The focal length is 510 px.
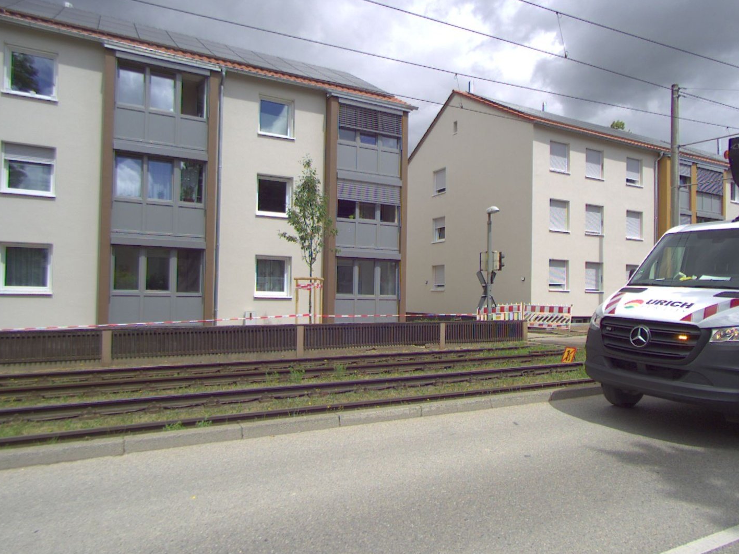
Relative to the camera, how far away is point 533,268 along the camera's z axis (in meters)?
22.9

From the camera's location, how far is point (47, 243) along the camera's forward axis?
48.0 ft

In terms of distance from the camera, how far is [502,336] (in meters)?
14.8

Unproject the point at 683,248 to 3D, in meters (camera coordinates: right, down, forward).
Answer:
(4.39, -0.38, 7.12)

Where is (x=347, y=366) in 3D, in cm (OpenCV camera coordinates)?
(-42, 164, 978)

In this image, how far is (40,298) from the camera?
1437 centimetres

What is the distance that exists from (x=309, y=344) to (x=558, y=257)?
619 inches

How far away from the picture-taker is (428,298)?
29.7 meters

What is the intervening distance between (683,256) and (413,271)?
2432 cm

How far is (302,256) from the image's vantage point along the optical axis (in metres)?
17.9

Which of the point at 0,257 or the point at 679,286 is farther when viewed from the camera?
the point at 0,257

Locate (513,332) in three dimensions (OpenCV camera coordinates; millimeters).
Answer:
(4232, 1568, 15018)

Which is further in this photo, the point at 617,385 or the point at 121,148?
the point at 121,148

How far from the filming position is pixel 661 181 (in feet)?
87.2

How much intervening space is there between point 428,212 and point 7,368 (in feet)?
77.3

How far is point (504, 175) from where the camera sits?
24.3 metres

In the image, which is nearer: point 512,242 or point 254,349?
point 254,349

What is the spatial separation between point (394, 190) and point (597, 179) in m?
11.8

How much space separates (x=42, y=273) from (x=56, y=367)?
6.80 m

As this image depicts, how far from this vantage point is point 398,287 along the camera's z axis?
1906cm

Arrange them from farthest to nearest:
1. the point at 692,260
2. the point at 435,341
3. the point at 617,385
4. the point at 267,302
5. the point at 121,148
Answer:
the point at 267,302, the point at 121,148, the point at 435,341, the point at 692,260, the point at 617,385

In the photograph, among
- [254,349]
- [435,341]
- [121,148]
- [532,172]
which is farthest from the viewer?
[532,172]

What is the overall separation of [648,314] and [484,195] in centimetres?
2098
